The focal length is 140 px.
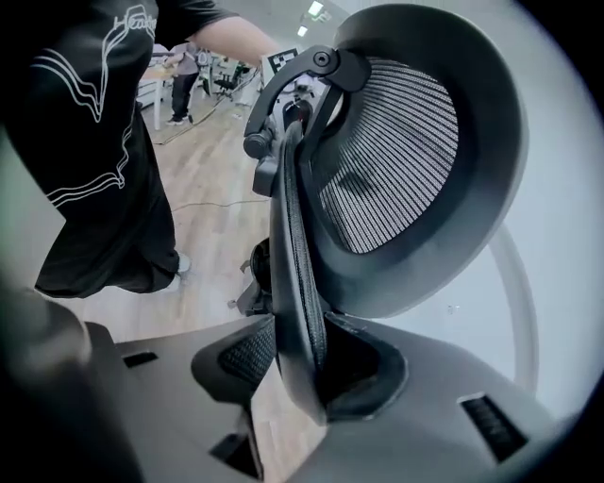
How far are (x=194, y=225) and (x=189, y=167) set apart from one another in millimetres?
734

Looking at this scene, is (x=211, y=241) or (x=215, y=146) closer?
(x=211, y=241)

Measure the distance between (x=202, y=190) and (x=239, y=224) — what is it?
19.40 inches

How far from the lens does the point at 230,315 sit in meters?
0.828

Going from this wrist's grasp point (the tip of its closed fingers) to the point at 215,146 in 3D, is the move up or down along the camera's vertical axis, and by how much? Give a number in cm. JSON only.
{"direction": "up", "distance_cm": 125.2}

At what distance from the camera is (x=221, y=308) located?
0.813 meters

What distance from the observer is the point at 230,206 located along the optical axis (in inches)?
46.89

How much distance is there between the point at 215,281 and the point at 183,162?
1289 mm

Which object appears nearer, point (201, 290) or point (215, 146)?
point (201, 290)

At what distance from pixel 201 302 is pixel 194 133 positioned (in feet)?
6.908

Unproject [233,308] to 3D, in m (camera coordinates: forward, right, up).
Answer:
(0.853, -0.456, -0.447)

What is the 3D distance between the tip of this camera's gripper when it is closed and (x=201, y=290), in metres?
0.978

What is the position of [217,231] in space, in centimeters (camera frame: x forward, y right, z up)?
(102.4, -66.0, 7.7)

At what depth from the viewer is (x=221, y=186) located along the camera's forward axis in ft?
4.038

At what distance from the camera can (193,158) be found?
3.941 ft

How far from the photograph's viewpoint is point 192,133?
1356mm

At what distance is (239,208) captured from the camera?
1.225 metres

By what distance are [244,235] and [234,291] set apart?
463mm

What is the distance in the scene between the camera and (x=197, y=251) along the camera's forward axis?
88.1cm

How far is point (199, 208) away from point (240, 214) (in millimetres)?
350

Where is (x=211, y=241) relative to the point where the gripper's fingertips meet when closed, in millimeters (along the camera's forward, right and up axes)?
(860, -666, 49)

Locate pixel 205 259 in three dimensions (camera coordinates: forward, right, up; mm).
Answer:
(886, -676, -130)

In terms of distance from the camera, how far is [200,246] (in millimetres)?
905
